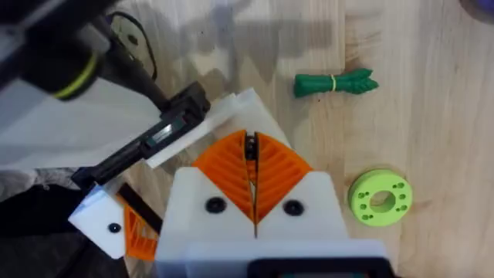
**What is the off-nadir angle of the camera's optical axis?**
20°.

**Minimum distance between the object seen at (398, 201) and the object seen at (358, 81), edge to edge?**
12.0 cm.

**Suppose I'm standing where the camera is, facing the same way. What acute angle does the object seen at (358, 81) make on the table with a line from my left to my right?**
6°.

